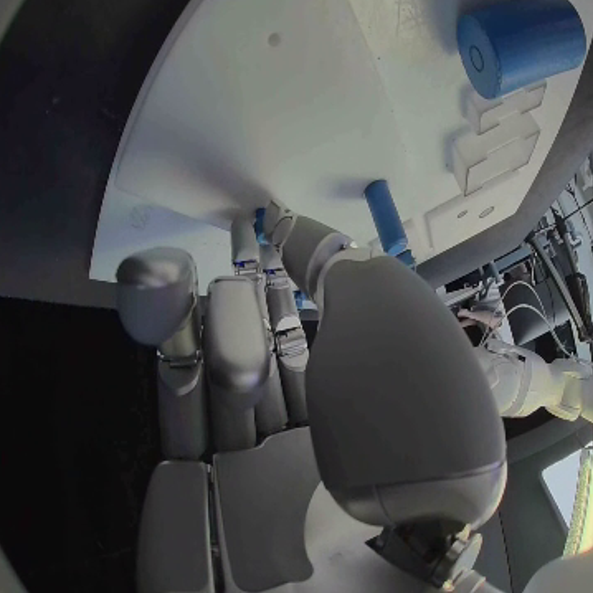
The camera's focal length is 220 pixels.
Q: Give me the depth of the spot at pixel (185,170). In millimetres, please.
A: The spot at pixel (185,170) sits about 96 mm away.
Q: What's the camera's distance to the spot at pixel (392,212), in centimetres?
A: 12 cm from the camera.
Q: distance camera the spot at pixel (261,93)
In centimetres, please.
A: About 8 cm from the camera.
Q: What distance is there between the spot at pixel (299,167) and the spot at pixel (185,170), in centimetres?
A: Estimated: 6 cm.
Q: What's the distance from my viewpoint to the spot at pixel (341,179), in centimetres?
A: Somewhere near 13 cm.
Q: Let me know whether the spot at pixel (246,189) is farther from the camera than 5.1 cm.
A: Yes
